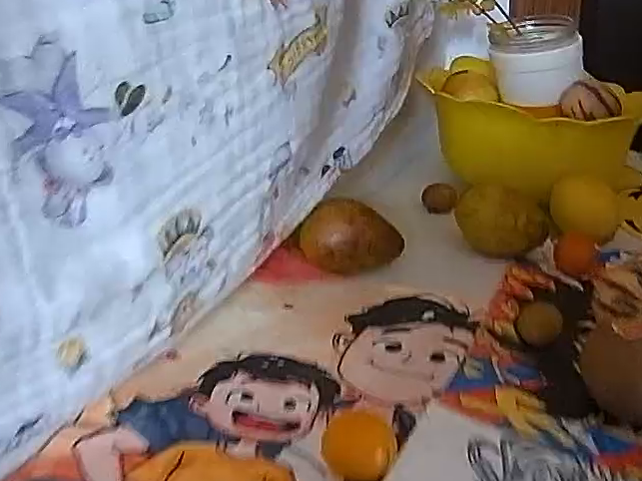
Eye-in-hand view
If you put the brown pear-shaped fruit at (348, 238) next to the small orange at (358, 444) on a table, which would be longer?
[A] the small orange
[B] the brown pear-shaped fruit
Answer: B
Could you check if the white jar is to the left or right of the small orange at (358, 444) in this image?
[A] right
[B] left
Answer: A
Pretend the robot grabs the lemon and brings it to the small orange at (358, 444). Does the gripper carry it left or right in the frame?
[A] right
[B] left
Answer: B
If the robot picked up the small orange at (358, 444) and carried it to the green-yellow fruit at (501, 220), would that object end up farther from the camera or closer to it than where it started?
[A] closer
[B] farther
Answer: B
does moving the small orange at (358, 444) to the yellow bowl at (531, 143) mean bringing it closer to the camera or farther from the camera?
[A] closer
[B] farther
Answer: B
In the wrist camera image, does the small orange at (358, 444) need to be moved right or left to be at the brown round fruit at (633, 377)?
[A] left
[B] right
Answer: B
